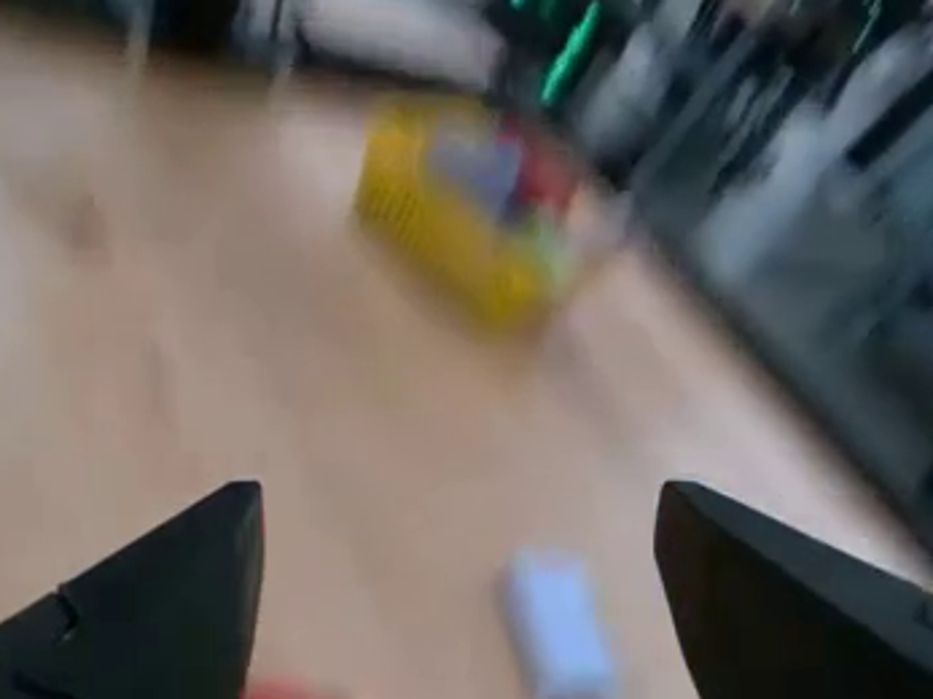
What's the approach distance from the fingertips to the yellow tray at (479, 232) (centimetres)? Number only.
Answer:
39.4
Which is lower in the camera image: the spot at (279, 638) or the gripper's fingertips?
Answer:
the spot at (279, 638)
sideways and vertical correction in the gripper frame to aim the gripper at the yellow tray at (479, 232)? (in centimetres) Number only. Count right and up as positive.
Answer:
(+3.9, -4.1)
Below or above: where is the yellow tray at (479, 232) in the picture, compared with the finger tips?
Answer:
above
